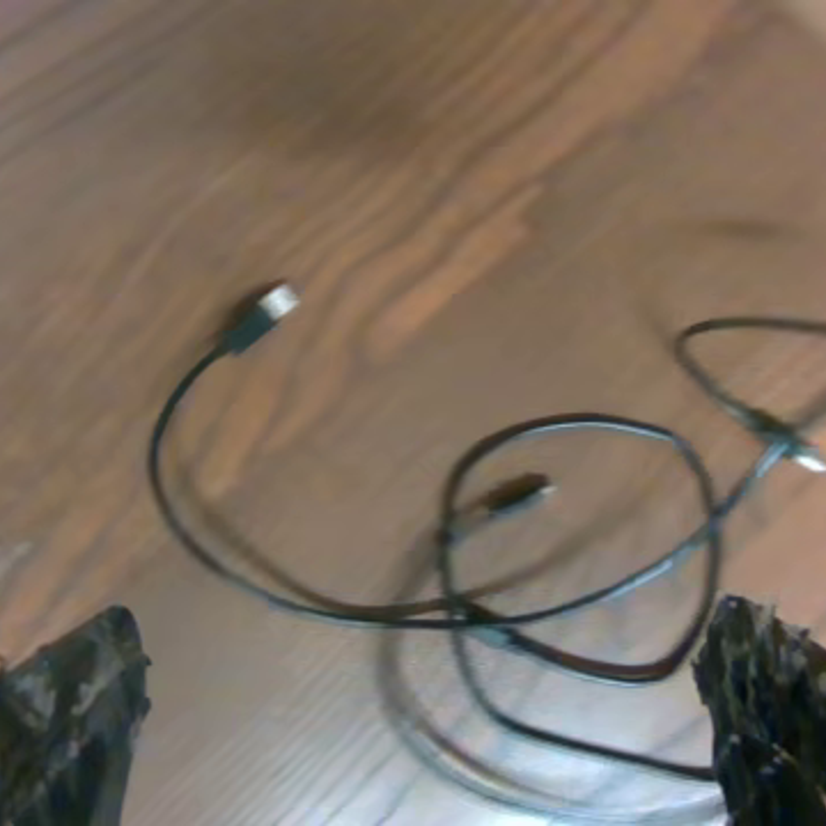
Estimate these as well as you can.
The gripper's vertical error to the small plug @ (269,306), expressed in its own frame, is 1.4 in down.
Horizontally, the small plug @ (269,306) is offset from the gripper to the left.
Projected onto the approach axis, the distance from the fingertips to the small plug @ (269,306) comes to 11.1 in.
